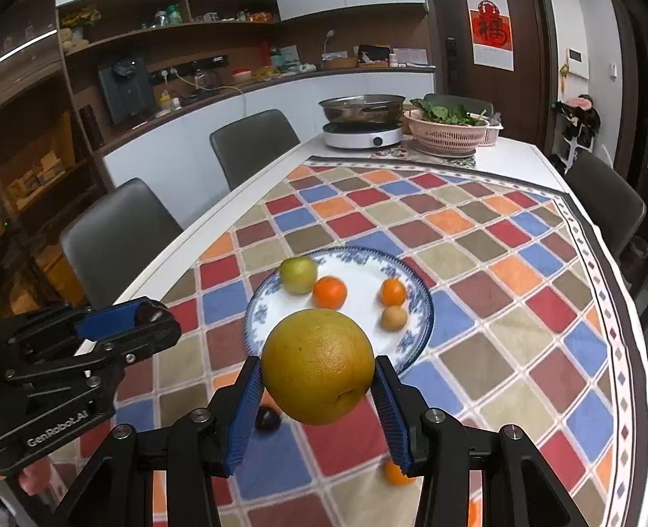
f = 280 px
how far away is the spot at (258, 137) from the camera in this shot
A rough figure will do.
Approximately 92 cm.
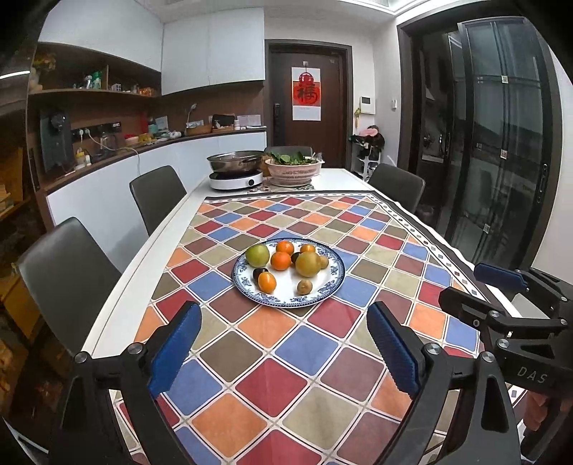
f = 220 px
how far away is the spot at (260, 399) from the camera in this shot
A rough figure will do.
Approximately 22 cm.
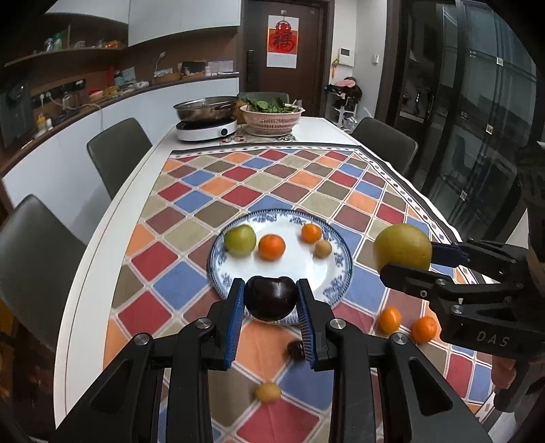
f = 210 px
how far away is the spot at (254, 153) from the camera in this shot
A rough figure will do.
Approximately 62 cm.
